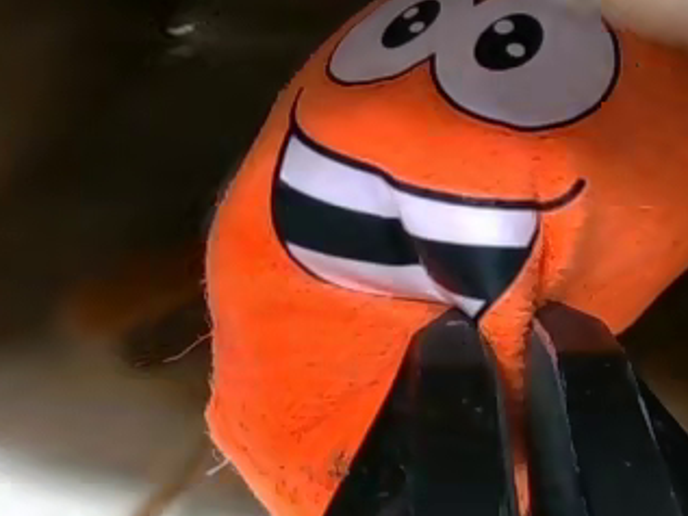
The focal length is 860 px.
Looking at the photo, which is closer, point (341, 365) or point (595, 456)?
point (595, 456)

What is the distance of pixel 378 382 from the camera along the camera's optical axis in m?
0.10

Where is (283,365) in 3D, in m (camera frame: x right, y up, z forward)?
(-0.008, -0.014, 0.112)

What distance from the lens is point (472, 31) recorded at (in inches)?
4.49

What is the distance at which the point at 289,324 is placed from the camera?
0.11 meters

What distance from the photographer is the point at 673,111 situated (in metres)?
0.11

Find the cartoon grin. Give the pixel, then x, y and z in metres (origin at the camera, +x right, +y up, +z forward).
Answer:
(450, 243), at (0.013, 0.002, 0.101)

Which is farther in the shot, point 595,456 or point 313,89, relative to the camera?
point 313,89

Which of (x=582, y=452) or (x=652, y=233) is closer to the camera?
(x=582, y=452)

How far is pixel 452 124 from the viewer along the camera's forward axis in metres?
0.11

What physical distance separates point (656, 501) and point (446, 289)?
1.64 inches

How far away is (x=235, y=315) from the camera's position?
0.12m

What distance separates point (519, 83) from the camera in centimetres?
10.8

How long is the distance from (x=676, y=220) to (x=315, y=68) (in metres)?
0.06

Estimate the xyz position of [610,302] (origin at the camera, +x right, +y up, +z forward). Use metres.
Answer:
(0.034, -0.006, 0.107)

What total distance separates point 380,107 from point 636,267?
1.55 inches

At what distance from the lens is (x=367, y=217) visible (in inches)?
4.29
